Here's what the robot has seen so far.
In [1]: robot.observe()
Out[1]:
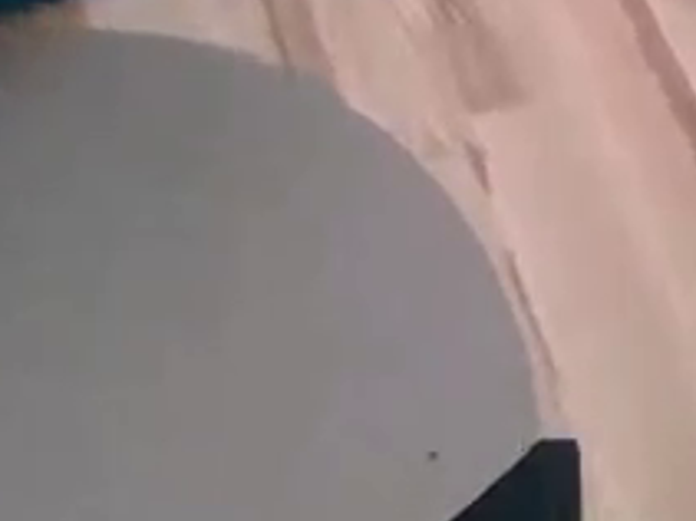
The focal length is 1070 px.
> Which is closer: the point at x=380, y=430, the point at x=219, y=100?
the point at x=380, y=430
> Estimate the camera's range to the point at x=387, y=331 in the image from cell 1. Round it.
16in
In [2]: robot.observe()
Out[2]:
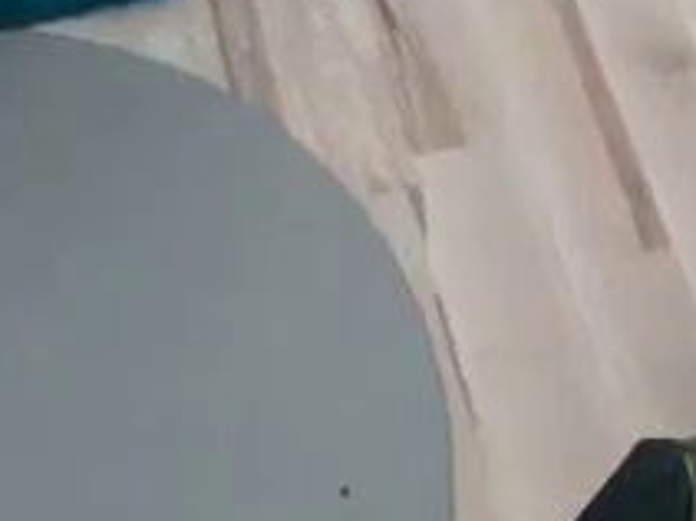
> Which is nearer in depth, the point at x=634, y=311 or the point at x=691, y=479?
the point at x=691, y=479
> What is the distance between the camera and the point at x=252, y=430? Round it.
16in
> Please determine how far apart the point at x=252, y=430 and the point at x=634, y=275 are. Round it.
6in
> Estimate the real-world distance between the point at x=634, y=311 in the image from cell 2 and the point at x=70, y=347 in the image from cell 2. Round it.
8in
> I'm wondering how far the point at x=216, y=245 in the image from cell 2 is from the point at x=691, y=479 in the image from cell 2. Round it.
14in
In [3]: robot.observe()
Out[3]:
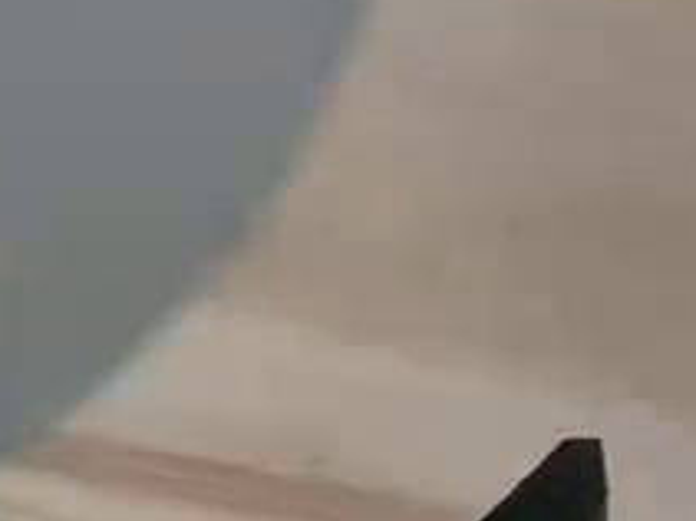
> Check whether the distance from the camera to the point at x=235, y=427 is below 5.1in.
no
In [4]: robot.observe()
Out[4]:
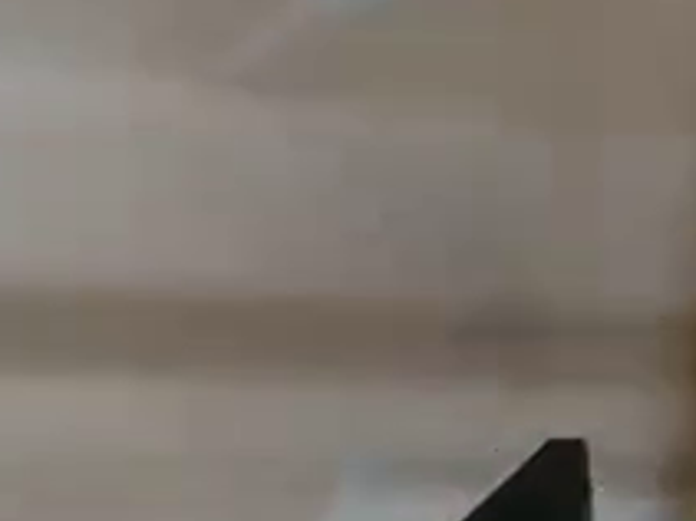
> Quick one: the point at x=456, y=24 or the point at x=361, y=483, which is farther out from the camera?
the point at x=361, y=483
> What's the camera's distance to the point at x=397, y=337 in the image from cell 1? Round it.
16in
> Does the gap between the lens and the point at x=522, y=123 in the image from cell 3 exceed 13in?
no
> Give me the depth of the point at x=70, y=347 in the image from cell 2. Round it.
16in
